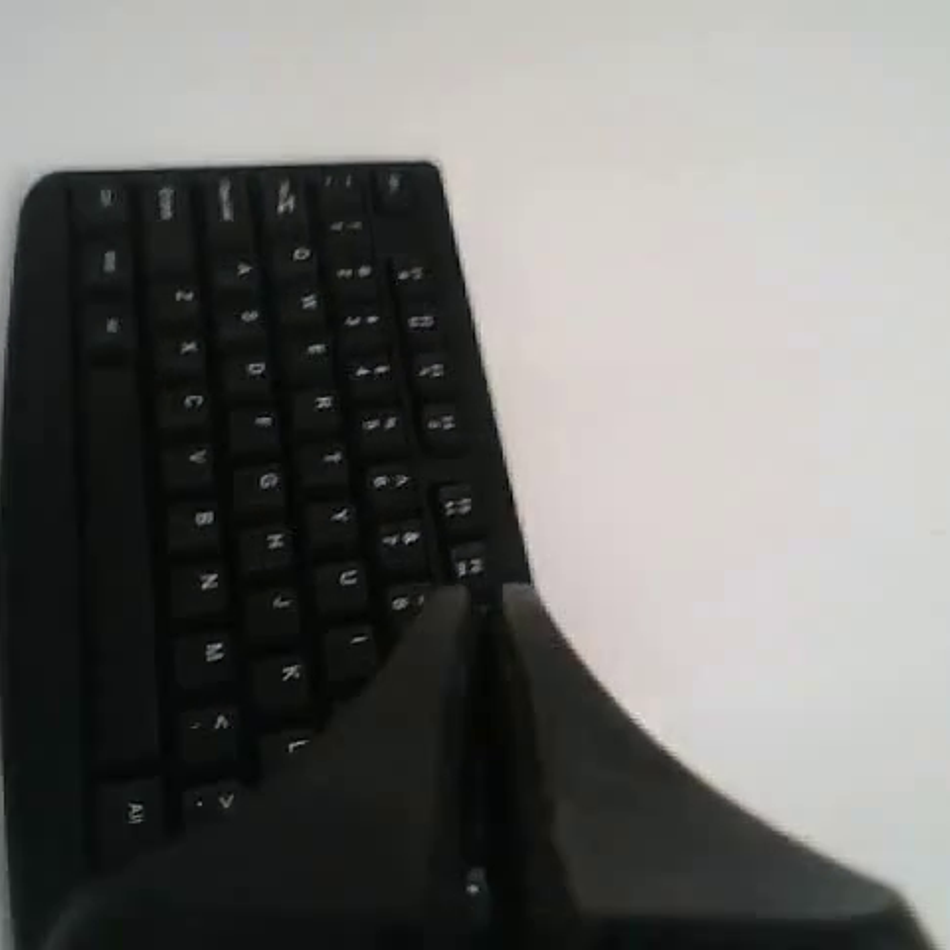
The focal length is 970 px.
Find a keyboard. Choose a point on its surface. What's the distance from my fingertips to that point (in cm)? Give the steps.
Where the fingertips would meet: at (482, 707), depth ≈ 12.0 cm
Keyboard: at (254, 450), depth ≈ 28.9 cm
Ahead = object depth − fingertip depth = 28.9 − 12.0 = 16.9 cm
Right of the fingertips ≈ -6.6 cm
Down from the fingertips ≈ -2.9 cm
Straight-line distance = √(ahead² + right² + down²) = √(16.9² + (-6.6)² + (-2.9)²) = 18.4 cm
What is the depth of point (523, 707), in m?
0.09
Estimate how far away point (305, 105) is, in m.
0.38
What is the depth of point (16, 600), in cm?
26.5
